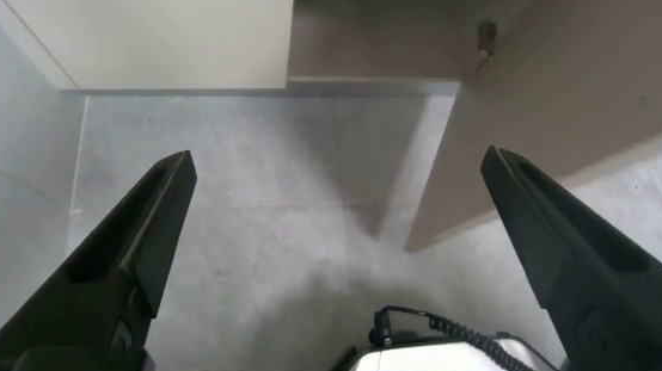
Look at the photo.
Measured from the camera, point 54,138 is 648 mm away.
Measured from the camera, point 225,305 is 705 mm away.
Measured from the camera, point 108,50 is 577 mm away.
